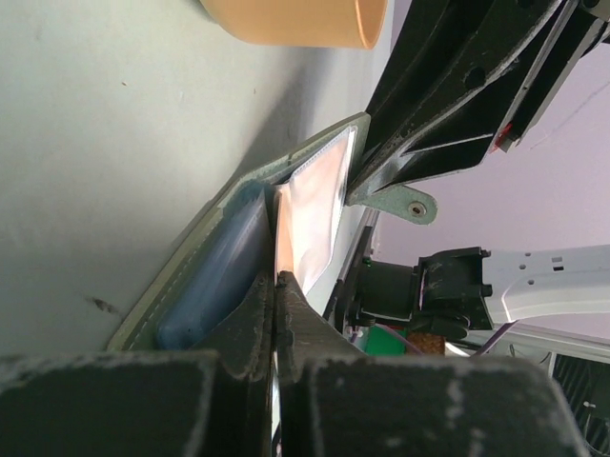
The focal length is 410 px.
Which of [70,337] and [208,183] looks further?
[208,183]

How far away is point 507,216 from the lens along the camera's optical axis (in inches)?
28.72

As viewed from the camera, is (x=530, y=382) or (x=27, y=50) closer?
(x=530, y=382)

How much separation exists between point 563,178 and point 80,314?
762mm

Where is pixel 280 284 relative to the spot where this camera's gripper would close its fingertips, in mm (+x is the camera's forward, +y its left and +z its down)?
(-21, -3, -1)

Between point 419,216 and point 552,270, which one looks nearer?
point 419,216

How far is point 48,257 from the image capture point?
0.070m

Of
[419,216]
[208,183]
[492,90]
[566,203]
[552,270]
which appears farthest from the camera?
[566,203]

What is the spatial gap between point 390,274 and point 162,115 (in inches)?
15.99

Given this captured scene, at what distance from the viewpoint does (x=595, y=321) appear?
76.8 centimetres

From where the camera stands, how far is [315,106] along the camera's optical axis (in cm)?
23.8

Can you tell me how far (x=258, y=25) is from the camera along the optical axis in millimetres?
101

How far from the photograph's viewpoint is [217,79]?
4.83 inches

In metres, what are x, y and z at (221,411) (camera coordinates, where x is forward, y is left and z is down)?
(0.038, 0.008, 0.017)

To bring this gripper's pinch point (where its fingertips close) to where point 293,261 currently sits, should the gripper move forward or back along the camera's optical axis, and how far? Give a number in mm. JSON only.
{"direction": "forward", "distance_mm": 30}

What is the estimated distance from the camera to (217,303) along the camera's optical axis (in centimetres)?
11.7

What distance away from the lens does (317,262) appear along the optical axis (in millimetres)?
216

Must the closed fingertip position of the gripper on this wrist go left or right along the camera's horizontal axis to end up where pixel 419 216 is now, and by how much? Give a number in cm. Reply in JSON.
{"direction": "right", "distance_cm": 7.2}

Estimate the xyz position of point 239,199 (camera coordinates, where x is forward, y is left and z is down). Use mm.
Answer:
(139, 22, -10)

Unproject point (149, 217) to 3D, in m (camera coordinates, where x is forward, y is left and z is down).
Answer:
(0.098, 0.038, -0.003)

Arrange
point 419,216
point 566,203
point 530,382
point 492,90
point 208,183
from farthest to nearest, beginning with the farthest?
point 566,203 → point 419,216 → point 492,90 → point 208,183 → point 530,382

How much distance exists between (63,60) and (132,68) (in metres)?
0.019

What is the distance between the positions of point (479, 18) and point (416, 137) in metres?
0.056

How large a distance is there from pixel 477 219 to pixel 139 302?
0.736 metres

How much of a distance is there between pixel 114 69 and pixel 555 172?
74.5 centimetres

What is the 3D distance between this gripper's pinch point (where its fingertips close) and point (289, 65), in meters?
0.099

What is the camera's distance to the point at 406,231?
0.797 meters
